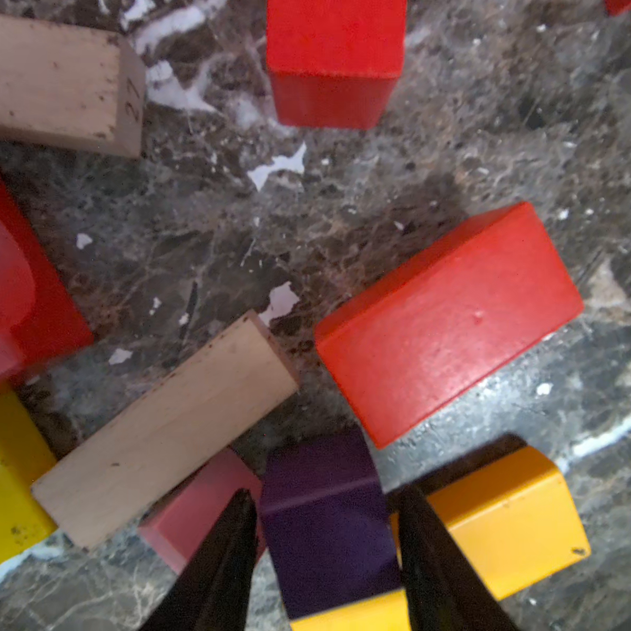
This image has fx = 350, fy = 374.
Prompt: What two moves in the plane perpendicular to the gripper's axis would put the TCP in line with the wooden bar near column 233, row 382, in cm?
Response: Shift 2 cm left and 3 cm up.

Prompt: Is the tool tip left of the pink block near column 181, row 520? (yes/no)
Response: no

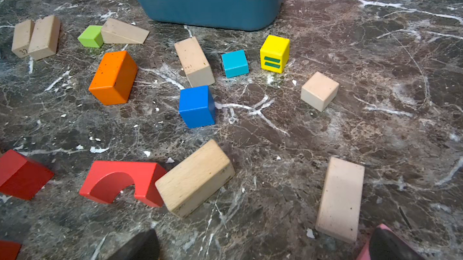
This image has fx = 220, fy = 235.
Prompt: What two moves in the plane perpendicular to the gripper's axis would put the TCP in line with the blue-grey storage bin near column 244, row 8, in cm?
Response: Shift 2 cm left and 8 cm up.

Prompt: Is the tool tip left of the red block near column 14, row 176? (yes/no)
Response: no

